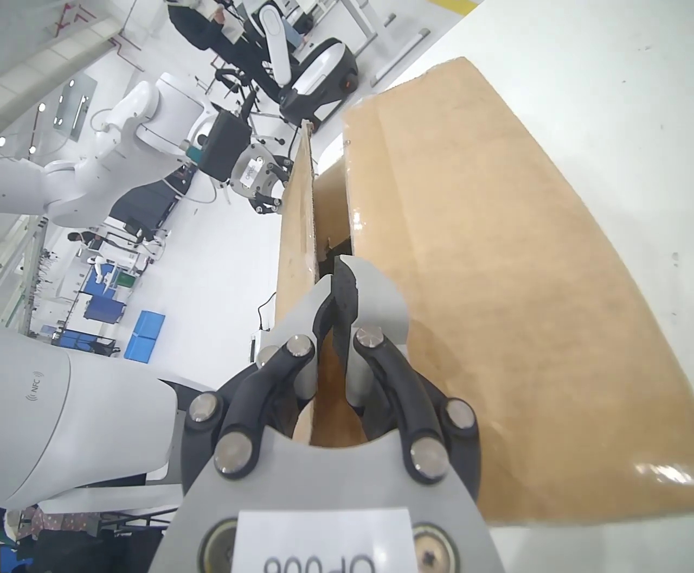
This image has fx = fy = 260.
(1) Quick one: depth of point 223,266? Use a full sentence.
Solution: Relative to the camera, point 223,266 sits at a depth of 242.7 cm.
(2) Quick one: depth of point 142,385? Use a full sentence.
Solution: Relative to the camera, point 142,385 sits at a depth of 41.7 cm.
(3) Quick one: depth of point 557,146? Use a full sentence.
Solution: Relative to the camera, point 557,146 sits at a depth of 28.6 cm.
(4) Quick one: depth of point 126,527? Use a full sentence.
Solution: Relative to the camera, point 126,527 sits at a depth of 109.1 cm.
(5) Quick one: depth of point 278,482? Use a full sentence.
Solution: Relative to the camera, point 278,482 sits at a depth of 5.3 cm.
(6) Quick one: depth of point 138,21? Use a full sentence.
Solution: Relative to the camera, point 138,21 sits at a depth of 418.7 cm.
